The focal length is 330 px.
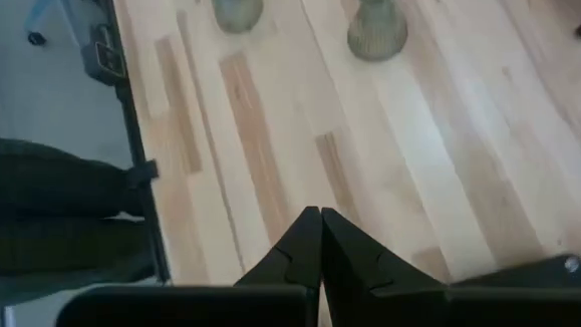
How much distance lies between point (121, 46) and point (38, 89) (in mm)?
1640

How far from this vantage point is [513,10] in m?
0.35

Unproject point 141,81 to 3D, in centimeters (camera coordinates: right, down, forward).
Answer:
(-21.8, -12.0, 47.3)

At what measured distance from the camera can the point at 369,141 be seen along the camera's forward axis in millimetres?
366

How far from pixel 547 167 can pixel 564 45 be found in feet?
0.41

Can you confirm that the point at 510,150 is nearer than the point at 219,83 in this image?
Yes

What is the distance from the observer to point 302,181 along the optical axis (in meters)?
0.38

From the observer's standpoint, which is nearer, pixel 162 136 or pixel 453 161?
pixel 453 161

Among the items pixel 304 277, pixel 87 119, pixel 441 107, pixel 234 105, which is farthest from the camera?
pixel 87 119

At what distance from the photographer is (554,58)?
32.4cm

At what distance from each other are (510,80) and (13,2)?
99.74 inches

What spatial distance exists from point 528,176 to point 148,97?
1.557 ft

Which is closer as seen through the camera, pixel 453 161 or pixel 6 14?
pixel 453 161

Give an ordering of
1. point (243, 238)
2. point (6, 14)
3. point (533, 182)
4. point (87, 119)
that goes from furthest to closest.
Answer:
point (6, 14) → point (87, 119) → point (243, 238) → point (533, 182)

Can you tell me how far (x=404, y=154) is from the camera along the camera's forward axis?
35.3 centimetres

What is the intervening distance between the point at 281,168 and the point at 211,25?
23.5cm

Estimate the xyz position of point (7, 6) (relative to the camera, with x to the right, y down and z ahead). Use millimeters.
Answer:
(-1649, -915, 1875)

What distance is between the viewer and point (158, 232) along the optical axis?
0.42m

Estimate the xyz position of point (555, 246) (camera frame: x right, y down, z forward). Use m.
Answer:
(0.248, 0.078, 0.302)

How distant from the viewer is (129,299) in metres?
0.04

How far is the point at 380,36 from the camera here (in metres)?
0.37

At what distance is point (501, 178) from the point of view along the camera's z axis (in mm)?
321

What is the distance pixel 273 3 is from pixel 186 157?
0.781ft
